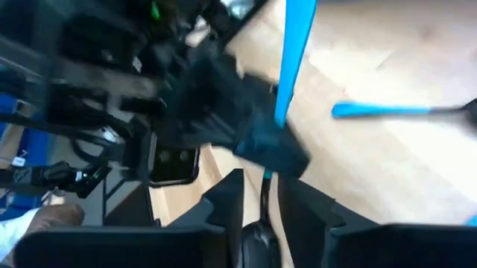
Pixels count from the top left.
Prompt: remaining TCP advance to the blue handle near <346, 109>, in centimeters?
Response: 21.3 centimeters.

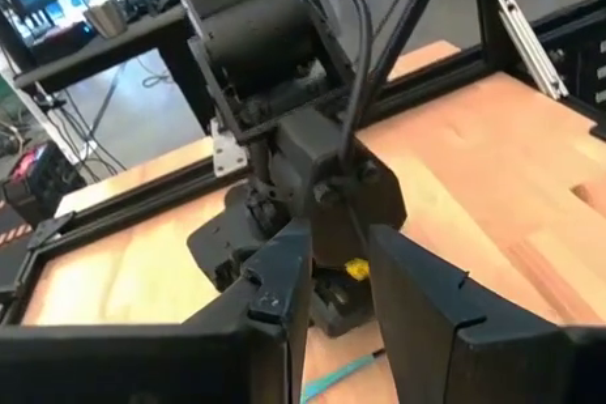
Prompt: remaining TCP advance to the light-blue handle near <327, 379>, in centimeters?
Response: 16.4 centimeters.

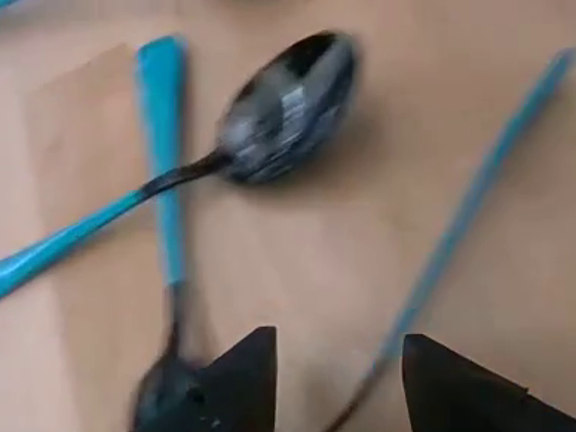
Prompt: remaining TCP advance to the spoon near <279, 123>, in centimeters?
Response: 3.3 centimeters.

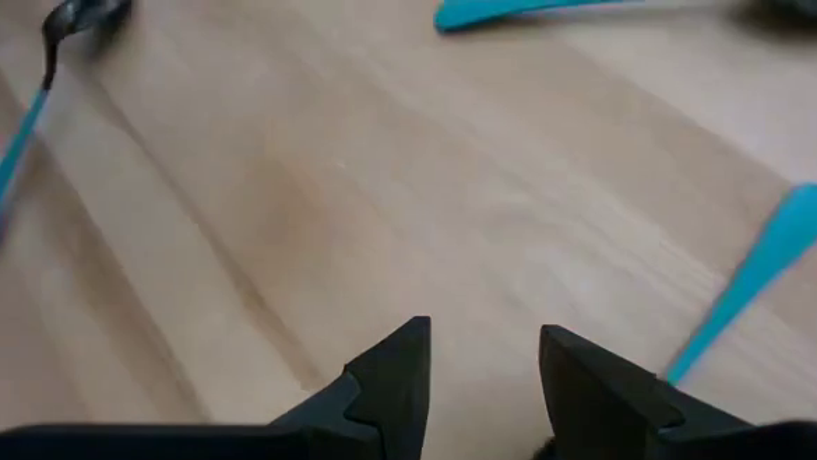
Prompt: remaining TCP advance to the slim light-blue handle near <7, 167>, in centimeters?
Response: 16.0 centimeters.

